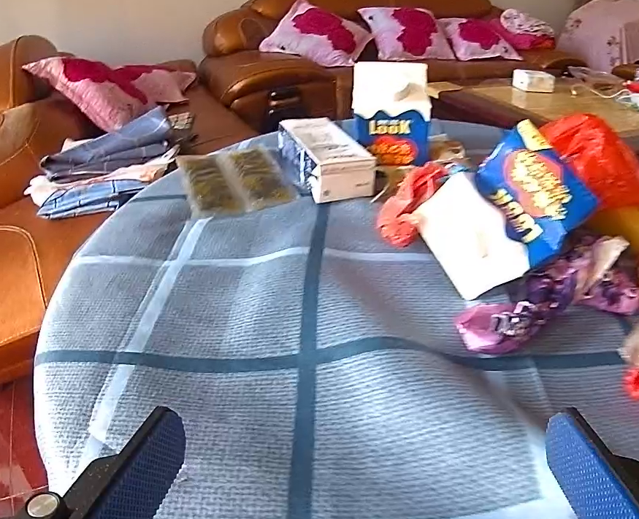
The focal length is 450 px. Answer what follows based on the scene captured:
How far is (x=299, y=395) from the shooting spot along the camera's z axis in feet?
0.73

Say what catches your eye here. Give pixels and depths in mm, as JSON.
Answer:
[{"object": "flat pack", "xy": [236, 183], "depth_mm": 430}, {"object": "white box", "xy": [328, 161], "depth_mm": 381}, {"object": "upright blue carton", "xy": [391, 117], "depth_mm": 412}, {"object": "purple wrapper", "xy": [510, 314], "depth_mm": 240}, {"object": "round table", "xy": [247, 333], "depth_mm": 266}, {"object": "blue snack bag", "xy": [540, 194], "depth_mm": 242}]

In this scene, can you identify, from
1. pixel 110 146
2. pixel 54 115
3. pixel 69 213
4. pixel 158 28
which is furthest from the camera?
pixel 158 28

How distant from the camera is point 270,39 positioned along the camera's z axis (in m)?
2.12

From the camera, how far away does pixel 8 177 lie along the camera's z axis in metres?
1.01

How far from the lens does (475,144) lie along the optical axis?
49.3cm

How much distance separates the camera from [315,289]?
0.954ft

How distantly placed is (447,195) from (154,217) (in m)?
0.26

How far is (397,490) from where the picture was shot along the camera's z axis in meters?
0.17

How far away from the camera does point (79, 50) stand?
2.13m

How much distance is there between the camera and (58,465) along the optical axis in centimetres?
18.5

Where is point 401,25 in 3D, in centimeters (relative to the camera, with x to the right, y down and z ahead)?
(42.7, -132.3, 226.2)

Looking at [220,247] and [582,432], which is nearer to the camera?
[582,432]

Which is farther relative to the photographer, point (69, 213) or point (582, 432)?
point (69, 213)

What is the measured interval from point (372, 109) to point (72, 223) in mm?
780

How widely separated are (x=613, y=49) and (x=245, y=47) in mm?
2713

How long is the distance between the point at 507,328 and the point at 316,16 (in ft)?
7.72

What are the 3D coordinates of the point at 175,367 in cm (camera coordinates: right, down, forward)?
(-8.2, 6.0, 24.2)
